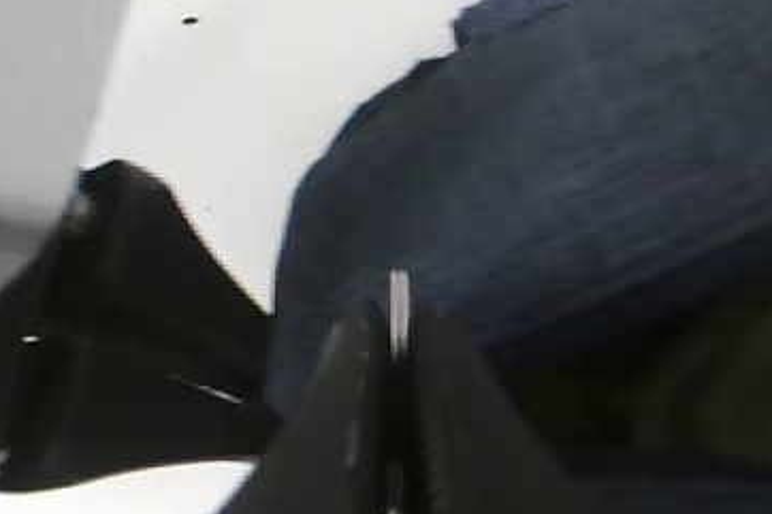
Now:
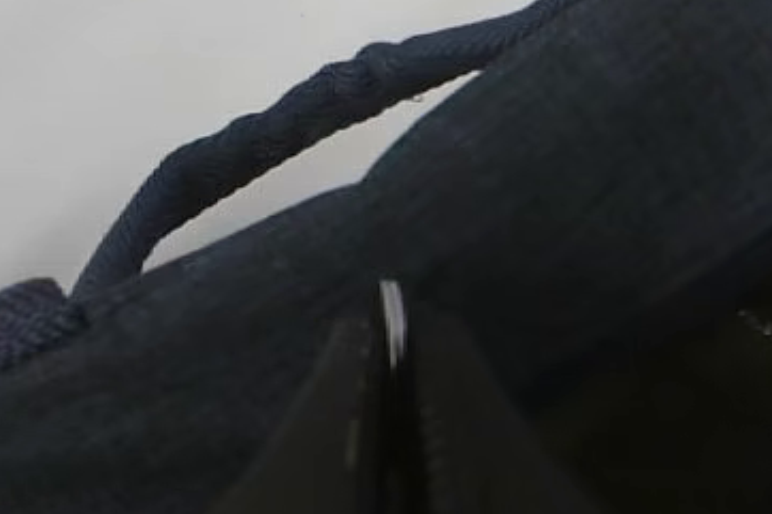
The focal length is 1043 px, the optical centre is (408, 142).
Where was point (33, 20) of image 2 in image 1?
out of view
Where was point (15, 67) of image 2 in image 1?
out of view
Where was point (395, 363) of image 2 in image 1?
on the gripper
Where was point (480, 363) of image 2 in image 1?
on the gripper
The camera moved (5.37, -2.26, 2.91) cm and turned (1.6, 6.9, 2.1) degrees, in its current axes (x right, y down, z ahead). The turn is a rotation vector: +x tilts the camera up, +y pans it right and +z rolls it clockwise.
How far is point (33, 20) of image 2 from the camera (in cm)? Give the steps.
Match in image 1: out of view, so can't triangulate
Depth by eye ~ 42.3 cm
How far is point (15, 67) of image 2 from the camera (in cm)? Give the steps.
Match in image 1: out of view, so can't triangulate
Depth by eye ~ 41.2 cm
